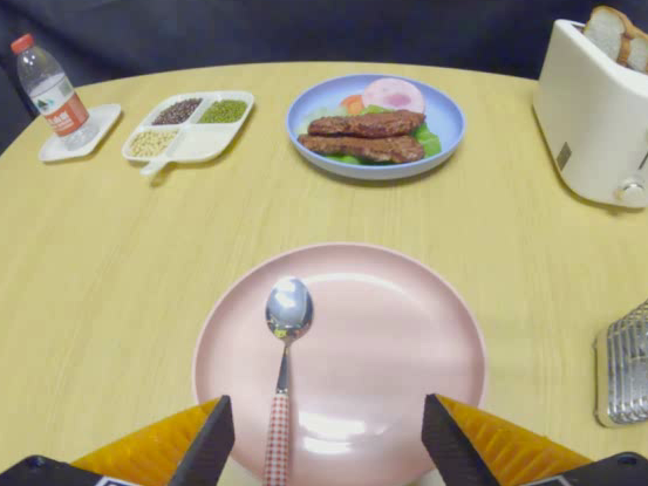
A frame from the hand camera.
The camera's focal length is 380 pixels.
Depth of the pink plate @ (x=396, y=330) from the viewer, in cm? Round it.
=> 27 centimetres
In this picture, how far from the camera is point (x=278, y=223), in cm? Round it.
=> 35 centimetres
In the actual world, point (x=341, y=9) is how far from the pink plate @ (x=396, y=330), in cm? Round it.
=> 62 centimetres
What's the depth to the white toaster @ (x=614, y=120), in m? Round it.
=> 0.25 metres
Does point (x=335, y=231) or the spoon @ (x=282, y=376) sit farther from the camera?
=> point (x=335, y=231)
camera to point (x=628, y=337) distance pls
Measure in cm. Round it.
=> 21 centimetres
